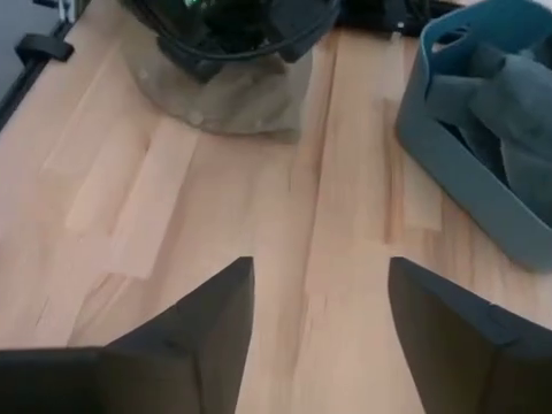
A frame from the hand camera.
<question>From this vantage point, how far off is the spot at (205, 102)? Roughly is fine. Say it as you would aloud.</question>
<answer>Forty centimetres</answer>
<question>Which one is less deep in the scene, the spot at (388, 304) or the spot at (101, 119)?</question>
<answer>The spot at (388, 304)</answer>
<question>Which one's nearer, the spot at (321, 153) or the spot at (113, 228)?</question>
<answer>The spot at (113, 228)</answer>
